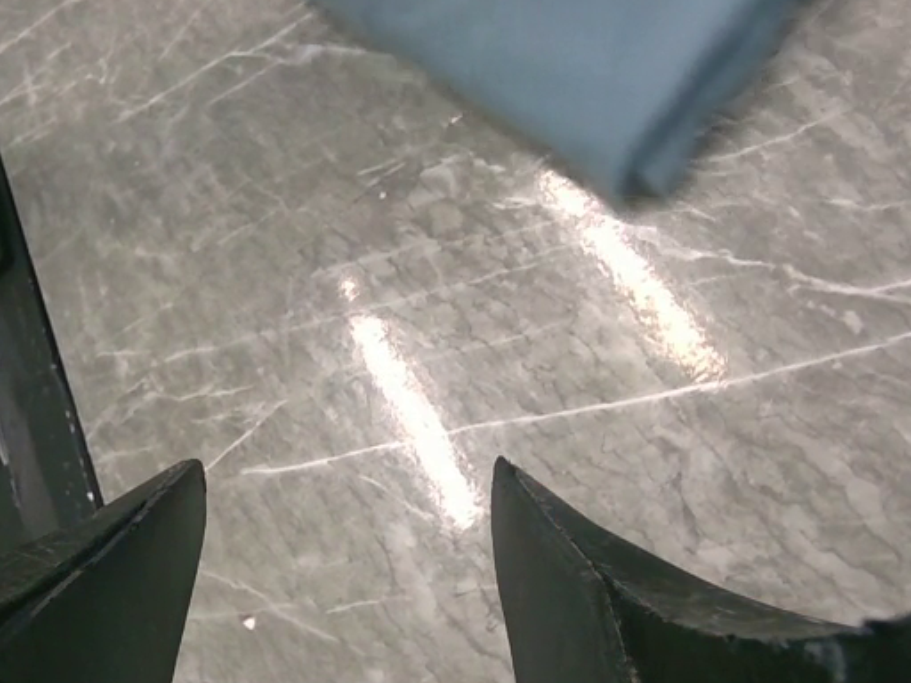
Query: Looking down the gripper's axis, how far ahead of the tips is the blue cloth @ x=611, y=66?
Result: 0.233 metres
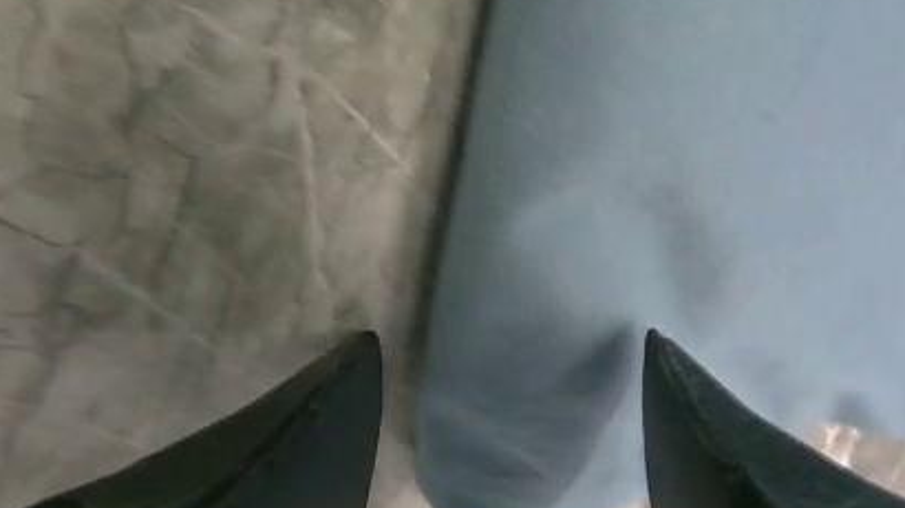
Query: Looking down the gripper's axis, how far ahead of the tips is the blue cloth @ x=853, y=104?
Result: 0.049 metres
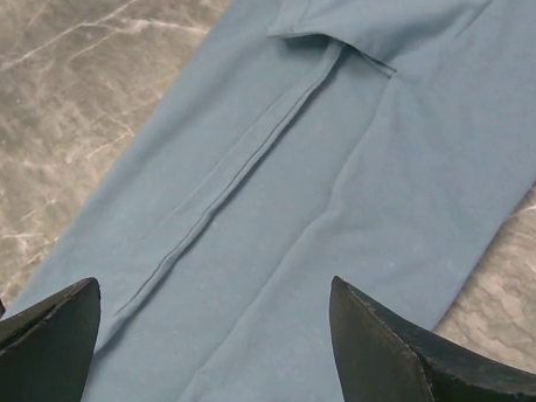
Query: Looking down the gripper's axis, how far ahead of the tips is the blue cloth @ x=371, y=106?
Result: 0.208 metres
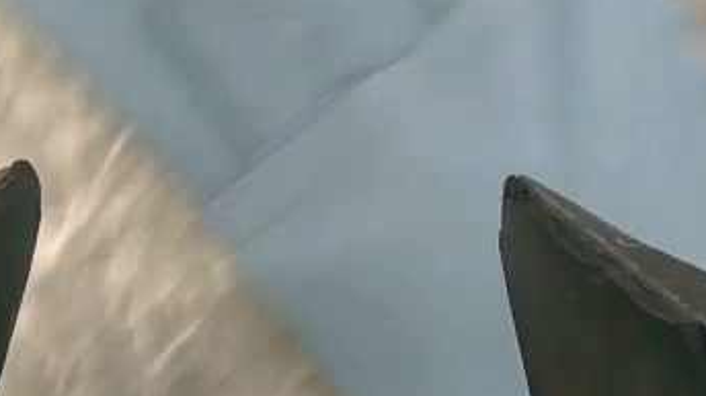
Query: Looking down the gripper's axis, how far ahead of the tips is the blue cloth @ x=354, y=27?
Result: 0.205 metres
